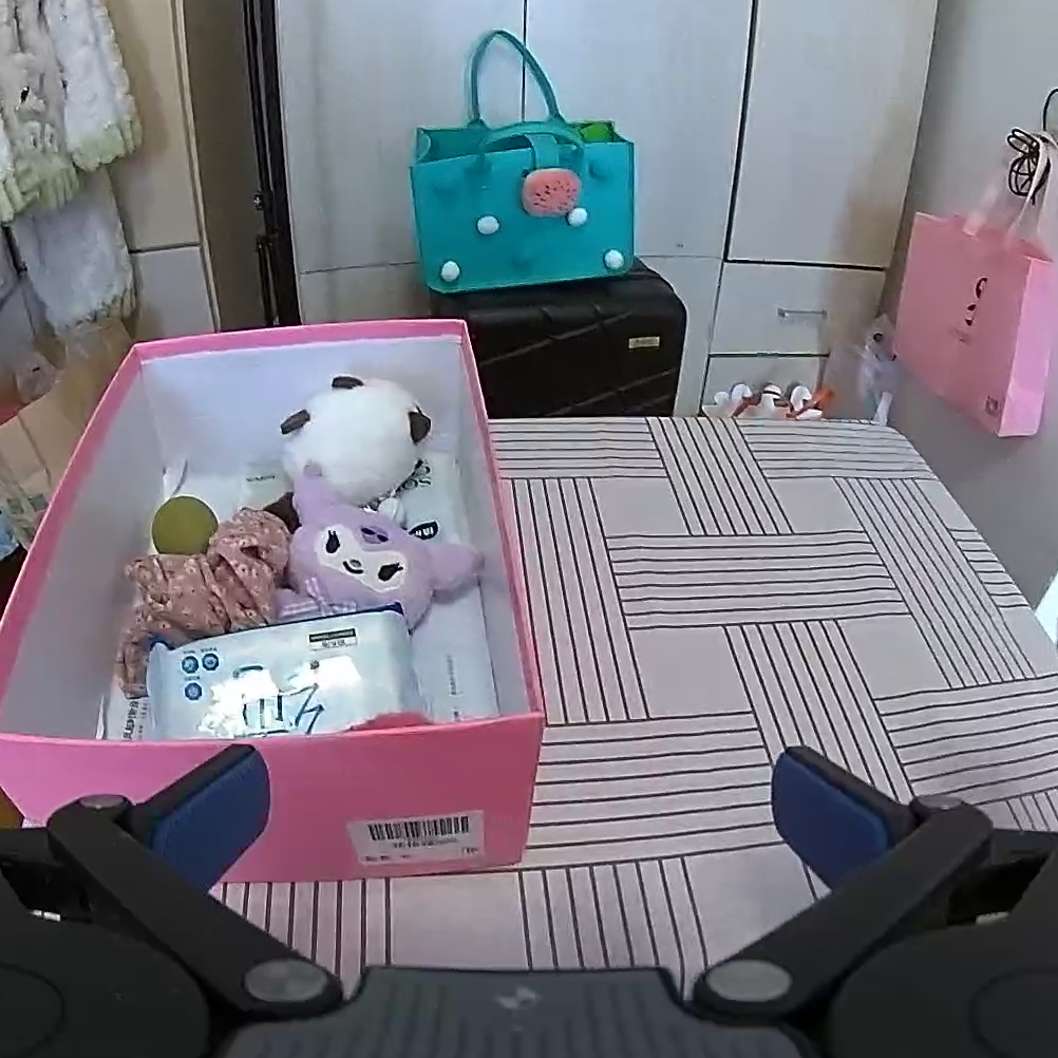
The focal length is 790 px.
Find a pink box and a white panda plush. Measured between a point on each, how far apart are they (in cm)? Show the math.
Pink box: pixel (188, 402), depth ~ 45.6 cm
White panda plush: pixel (363, 431), depth ~ 41.6 cm
Difference across the image ~ 12.6 cm
Depth difference = 45.6 - 41.6 = 4.0 cm
Total distance = sqrt(difference across the image**2 + depth difference**2) = sqrt(12.6**2 + 4.0**2) = 13.2 cm
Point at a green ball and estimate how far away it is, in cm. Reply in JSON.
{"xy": [182, 526], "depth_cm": 42.3}
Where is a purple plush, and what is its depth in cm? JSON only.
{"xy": [352, 554], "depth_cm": 38.9}
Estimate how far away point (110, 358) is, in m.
1.10
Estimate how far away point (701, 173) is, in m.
1.13
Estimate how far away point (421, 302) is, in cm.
122.0
